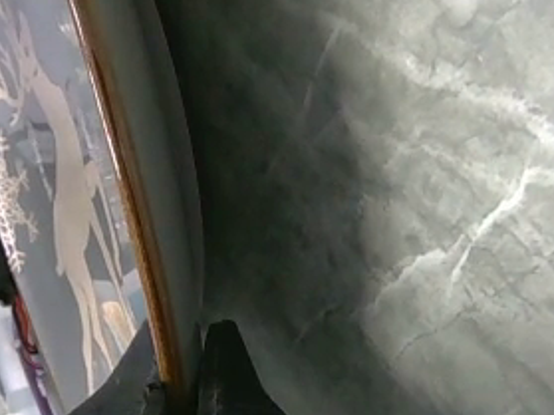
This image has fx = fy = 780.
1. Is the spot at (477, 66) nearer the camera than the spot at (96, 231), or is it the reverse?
spot at (477, 66)
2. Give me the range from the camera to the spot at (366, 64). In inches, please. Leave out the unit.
3.9
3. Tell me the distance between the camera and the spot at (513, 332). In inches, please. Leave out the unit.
3.5
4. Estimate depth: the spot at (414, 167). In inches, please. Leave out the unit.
3.8
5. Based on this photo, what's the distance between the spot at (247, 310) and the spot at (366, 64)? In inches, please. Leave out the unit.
2.8
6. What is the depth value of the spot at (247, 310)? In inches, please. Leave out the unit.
6.2
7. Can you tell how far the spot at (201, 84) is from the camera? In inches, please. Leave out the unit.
5.7
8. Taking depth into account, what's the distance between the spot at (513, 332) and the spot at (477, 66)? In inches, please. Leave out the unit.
1.2
